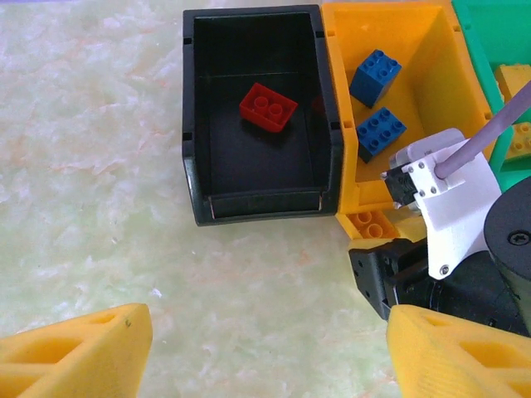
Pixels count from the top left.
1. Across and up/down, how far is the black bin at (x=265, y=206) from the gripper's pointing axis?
0.2 inches left, 2.6 inches down
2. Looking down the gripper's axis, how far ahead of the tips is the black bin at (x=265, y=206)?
~6.5 inches
